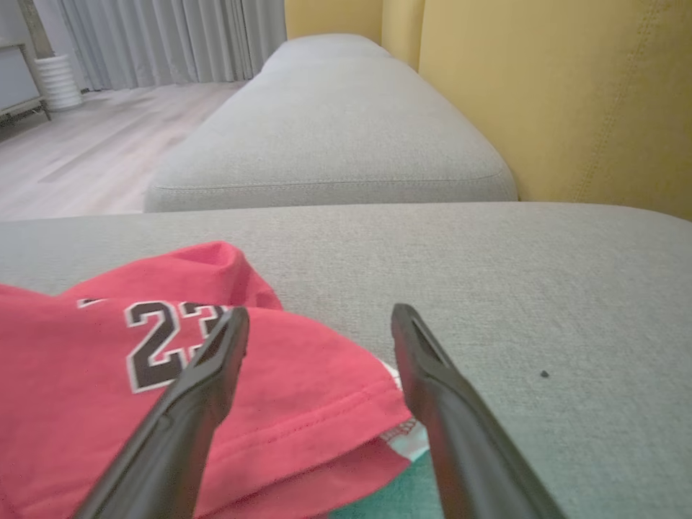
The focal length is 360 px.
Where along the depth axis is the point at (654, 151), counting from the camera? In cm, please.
42.3 cm
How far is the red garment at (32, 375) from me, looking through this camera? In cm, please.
9.6 cm
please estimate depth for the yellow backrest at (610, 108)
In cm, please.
42.7 cm
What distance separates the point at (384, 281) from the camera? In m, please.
0.229 m
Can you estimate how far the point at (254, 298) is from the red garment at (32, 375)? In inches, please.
3.5 in
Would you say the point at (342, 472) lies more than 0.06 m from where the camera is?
yep
